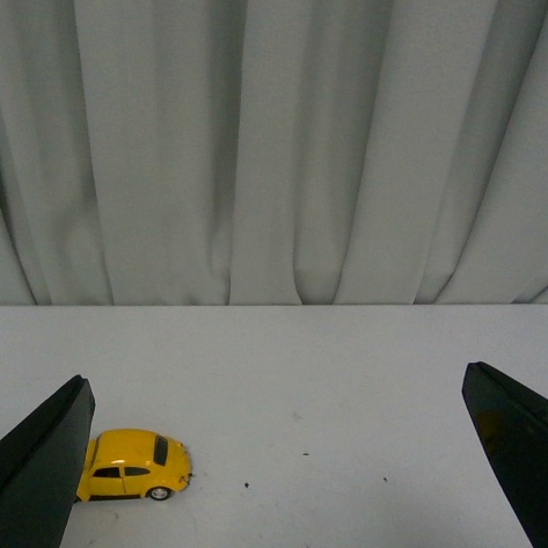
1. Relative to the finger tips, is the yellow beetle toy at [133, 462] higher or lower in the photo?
Lower
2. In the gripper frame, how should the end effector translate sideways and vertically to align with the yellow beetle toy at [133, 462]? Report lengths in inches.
Left by 2.8 in, down by 8.6 in
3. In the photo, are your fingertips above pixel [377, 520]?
Yes
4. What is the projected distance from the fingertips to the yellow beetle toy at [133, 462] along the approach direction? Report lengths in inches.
5.8 in
